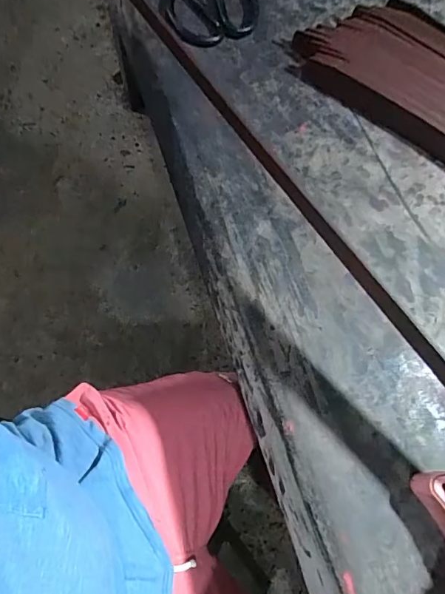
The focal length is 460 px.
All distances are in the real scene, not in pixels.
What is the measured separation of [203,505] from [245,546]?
614mm

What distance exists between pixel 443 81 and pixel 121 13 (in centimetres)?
39.0

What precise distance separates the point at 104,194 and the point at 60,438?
1.022m

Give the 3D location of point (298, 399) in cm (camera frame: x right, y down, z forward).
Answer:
(6.8, 9.5, 40.0)

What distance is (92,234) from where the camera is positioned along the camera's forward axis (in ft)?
4.304

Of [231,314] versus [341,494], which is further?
[231,314]

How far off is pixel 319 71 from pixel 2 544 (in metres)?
0.523

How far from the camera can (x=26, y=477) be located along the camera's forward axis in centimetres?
30.0

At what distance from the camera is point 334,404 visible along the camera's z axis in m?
0.400

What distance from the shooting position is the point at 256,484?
1048mm

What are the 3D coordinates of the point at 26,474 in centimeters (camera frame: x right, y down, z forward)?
(-13.2, 12.2, 30.1)

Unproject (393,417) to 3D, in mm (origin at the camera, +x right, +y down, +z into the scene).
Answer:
(153, 110, 398)

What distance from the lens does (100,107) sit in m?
1.497

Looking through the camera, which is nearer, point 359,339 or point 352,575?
point 352,575

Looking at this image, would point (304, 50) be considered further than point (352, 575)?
Yes

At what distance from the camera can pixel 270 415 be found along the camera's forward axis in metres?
0.409

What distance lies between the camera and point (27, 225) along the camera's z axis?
1.325 meters

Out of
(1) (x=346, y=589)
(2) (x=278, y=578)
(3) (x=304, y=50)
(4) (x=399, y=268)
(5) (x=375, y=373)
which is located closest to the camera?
(1) (x=346, y=589)

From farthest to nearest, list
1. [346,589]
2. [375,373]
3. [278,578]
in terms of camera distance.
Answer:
[278,578] > [375,373] > [346,589]

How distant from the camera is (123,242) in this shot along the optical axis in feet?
4.261

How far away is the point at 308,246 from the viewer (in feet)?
1.503

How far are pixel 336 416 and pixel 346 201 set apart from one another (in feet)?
0.726

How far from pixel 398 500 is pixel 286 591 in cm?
78.0
